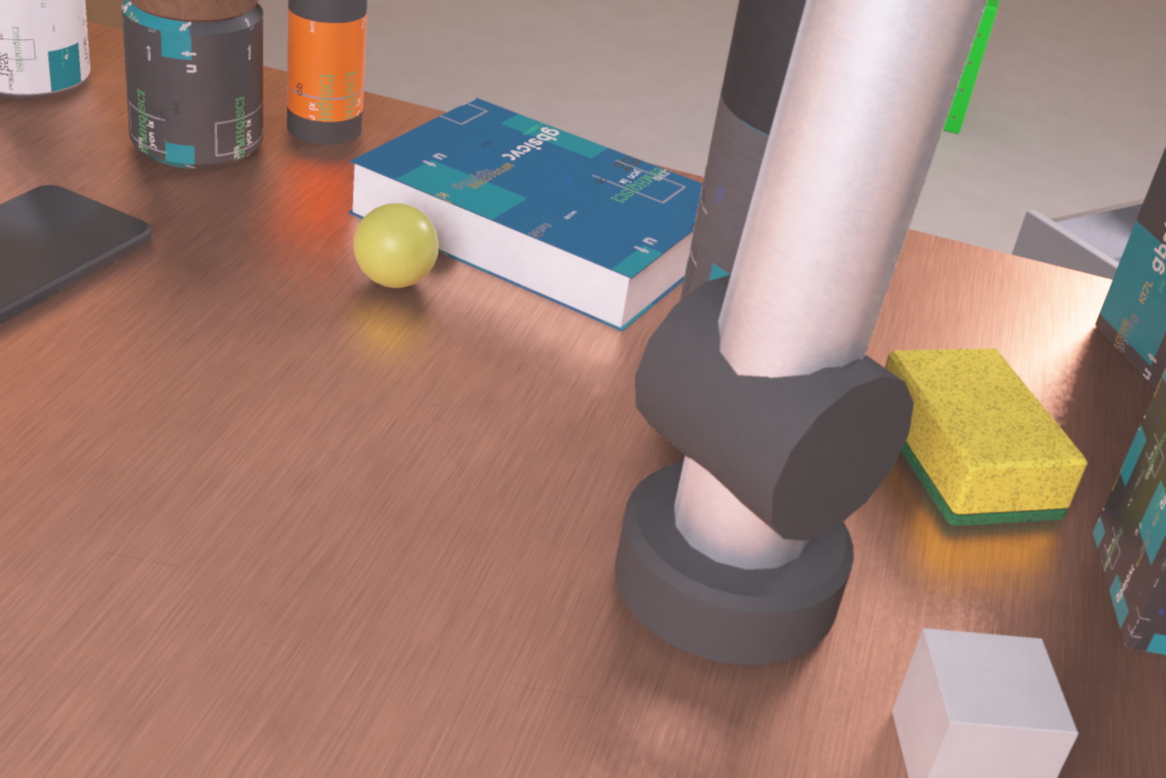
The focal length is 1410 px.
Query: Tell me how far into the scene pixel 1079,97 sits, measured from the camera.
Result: Approximately 2806 millimeters.
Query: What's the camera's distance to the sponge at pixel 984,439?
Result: 620 millimeters.
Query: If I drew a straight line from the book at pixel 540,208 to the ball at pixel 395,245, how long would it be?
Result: Looks like 90 millimeters.
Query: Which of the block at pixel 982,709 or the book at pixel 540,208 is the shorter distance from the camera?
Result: The block, it seems.
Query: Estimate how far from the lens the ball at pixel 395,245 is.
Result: Depth: 697 millimeters.
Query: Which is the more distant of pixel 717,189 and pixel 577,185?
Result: My answer is pixel 577,185.
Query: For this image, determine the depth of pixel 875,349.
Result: Somewhere near 737 millimeters.
